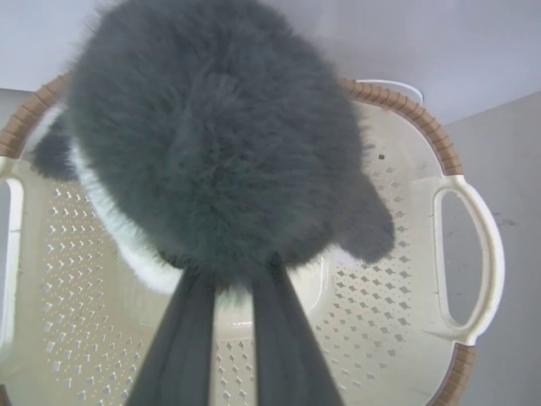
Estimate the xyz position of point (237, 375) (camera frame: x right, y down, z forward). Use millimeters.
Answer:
(-30, 152, 241)

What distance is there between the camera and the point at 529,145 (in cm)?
44.5

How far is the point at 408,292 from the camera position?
0.253 metres

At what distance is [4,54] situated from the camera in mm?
194

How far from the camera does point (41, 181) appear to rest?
145mm

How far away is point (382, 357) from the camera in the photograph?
0.247m

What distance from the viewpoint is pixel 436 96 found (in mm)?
222

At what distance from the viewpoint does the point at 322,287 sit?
0.327 metres

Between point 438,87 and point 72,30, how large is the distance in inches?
10.32

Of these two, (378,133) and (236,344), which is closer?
(378,133)

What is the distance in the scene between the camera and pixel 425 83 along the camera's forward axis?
0.675 ft

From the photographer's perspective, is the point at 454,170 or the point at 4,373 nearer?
the point at 4,373

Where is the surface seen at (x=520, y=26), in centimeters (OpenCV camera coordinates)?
(13.0, -9.1, 14.6)

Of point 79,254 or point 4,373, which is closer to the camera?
point 4,373

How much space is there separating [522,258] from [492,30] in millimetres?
403

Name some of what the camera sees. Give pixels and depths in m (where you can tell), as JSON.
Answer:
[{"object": "basket", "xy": [470, 265], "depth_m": 0.403}, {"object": "plush laundry", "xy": [216, 158]}]

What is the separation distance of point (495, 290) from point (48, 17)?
0.343 meters

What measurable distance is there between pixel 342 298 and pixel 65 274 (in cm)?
26.7
